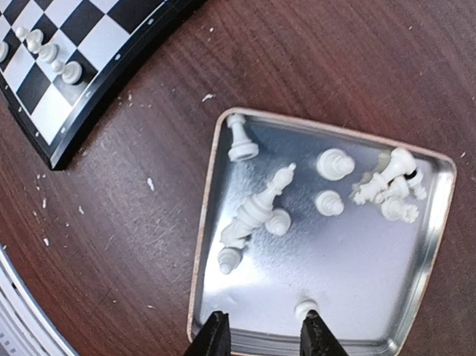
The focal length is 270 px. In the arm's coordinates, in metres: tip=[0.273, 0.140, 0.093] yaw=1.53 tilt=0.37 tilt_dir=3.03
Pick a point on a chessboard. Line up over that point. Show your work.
Chessboard: at (100, 26)
Where the gripper would land: (261, 254)
Gap right in the image ≈ -0.110 m
Gap up in the image ≈ 0.159 m
Image right, in the arm's axes = (cos(yaw), sin(yaw)) = (cos(1.53), sin(1.53)) = (0.041, 0.999)
Image up, in the arm's axes = (-sin(yaw), cos(yaw)) = (-0.999, 0.041)
Move = gap right · image right + gap up · image up = -0.110 · (0.041, 0.999) + 0.159 · (-0.999, 0.041) = (-0.163, -0.103) m
Target = tip + move = (0.273, 0.140) + (-0.163, -0.103) = (0.110, 0.037) m
Distance to move = √((-0.163)² + (-0.103)²) = 0.193 m
Already lined up (within 0.02 m)? 0.193 ≥ 0.02, so no
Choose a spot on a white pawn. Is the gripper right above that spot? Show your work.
White pawn: at (334, 164)
Where the gripper would land: (261, 254)
Gap right in the image ≈ 0.047 m
Gap up in the image ≈ 0.058 m
Image right, in the arm's axes = (cos(yaw), sin(yaw)) = (cos(1.53), sin(1.53)) = (0.041, 0.999)
Image up, in the arm's axes = (-sin(yaw), cos(yaw)) = (-0.999, 0.041)
Move = gap right · image right + gap up · image up = 0.047 · (0.041, 0.999) + 0.058 · (-0.999, 0.041) = (-0.056, 0.049) m
Target = tip + move = (0.273, 0.140) + (-0.056, 0.049) = (0.217, 0.189) m
Distance to move = √((-0.056)² + 0.049²) = 0.074 m
Lined up (within 0.02 m)? 0.074 ≥ 0.02, so no
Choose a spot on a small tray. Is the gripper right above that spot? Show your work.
Small tray: at (364, 264)
Where the gripper would land: (261, 254)
Gap right in the image ≈ 0.073 m
Gap up in the image ≈ -0.013 m
Image right, in the arm's axes = (cos(yaw), sin(yaw)) = (cos(1.53), sin(1.53)) = (0.041, 0.999)
Image up, in the arm's axes = (-sin(yaw), cos(yaw)) = (-0.999, 0.041)
Move = gap right · image right + gap up · image up = 0.073 · (0.041, 0.999) + (-0.013) · (-0.999, 0.041) = (0.016, 0.072) m
Target = tip + move = (0.273, 0.140) + (0.016, 0.072) = (0.289, 0.212) m
Distance to move = √(0.016² + 0.072²) = 0.074 m
Lined up (within 0.02 m)? 0.074 ≥ 0.02, so no
